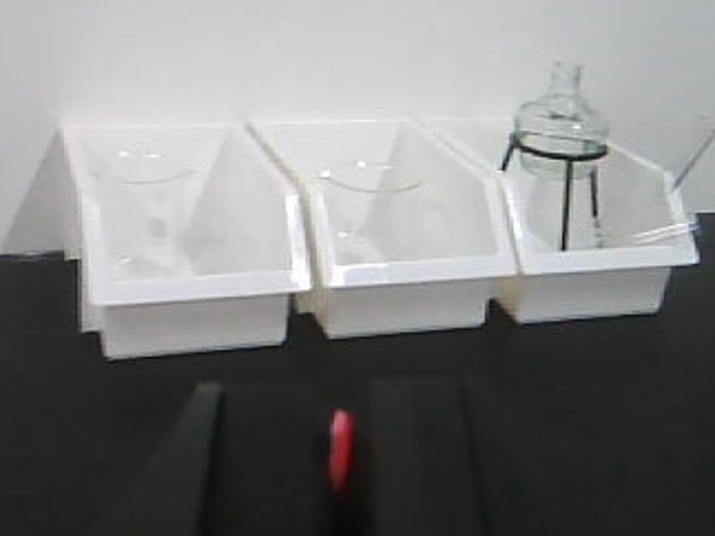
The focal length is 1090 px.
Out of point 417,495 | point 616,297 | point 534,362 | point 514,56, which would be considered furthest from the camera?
point 514,56

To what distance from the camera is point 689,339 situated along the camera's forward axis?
0.859m

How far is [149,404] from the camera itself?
70.4 cm

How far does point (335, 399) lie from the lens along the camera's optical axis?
0.721 metres

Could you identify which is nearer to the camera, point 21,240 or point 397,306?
point 397,306

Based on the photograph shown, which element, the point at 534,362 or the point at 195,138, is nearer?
the point at 534,362

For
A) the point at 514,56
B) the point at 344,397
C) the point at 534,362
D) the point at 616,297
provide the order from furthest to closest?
the point at 514,56, the point at 616,297, the point at 534,362, the point at 344,397

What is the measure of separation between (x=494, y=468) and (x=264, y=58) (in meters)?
0.846

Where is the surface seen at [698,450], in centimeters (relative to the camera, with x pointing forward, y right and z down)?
(71.1, 21.5, 11.4)

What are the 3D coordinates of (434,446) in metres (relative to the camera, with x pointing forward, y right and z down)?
(0.112, 0.008, 0.018)

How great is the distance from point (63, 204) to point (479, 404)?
84.2cm

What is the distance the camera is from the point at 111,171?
0.884 m

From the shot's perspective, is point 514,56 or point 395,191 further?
point 514,56

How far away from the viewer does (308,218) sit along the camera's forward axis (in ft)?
2.578

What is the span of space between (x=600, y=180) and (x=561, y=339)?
0.178 meters

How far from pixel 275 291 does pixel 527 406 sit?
186mm

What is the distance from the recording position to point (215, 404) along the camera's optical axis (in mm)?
120

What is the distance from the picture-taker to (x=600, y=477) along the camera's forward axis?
0.673m

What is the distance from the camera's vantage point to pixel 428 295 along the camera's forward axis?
814mm

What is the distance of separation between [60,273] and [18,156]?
103 mm

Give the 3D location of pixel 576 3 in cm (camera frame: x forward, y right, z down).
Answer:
(100.4, 20.4, -24.6)

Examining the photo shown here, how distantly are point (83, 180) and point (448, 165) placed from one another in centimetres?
29.4

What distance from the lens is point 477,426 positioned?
115mm
